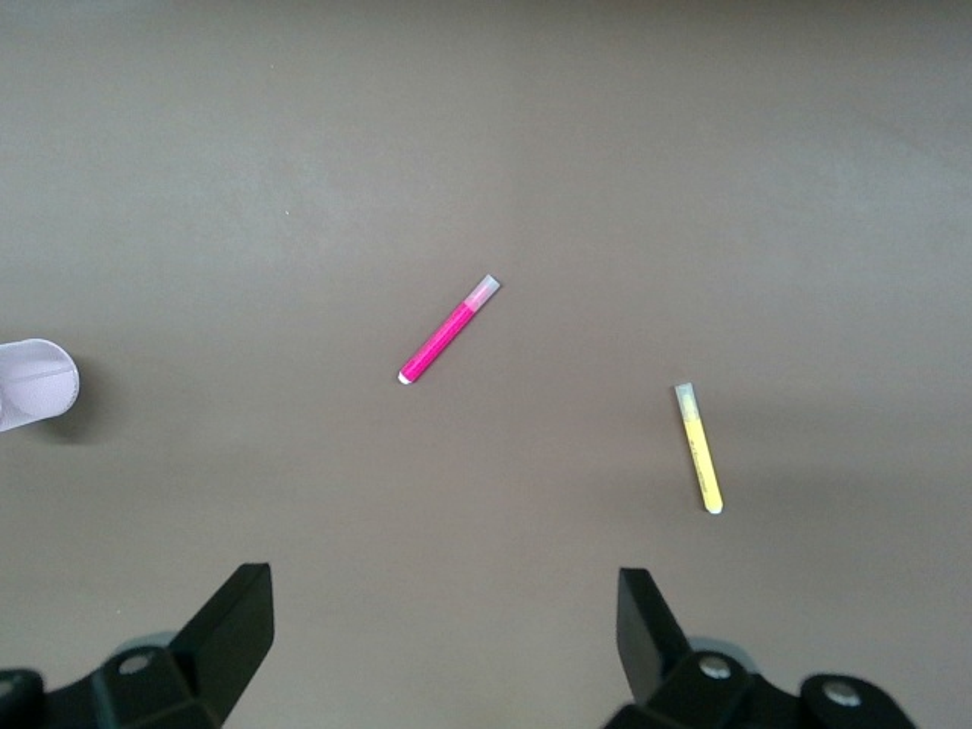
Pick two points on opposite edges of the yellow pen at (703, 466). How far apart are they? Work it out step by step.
Physical span ≈ 13.0 cm
Edge pixels: (683, 385), (715, 512)
Span in pixels = √((715 - 683)² + (512 - 385)²) = 131 px
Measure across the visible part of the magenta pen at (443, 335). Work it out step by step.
Physical span ≈ 13.3 cm
Edge pixels: (402, 382), (494, 279)
Span in pixels = √((494 - 402)² + (382 - 279)²) = 138 px
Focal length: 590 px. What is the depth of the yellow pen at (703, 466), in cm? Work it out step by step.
Distance = focal length · physical span / span in pixels = 590 · 13.0 / 131 = 58.5 cm
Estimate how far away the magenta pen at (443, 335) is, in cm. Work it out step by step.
Distance = focal length · physical span / span in pixels = 590 · 13.3 / 138 = 56.9 cm
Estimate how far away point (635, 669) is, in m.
0.127
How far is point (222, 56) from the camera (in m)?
0.544
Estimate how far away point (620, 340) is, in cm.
56.4
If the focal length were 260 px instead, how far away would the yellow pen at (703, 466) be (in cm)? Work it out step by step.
Distance = focal length · physical span / span in pixels = 260 · 13.0 / 131 = 25.8 cm
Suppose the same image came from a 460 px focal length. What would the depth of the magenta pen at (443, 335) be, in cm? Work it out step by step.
Distance = focal length · physical span / span in pixels = 460 · 13.3 / 138 = 44.3 cm
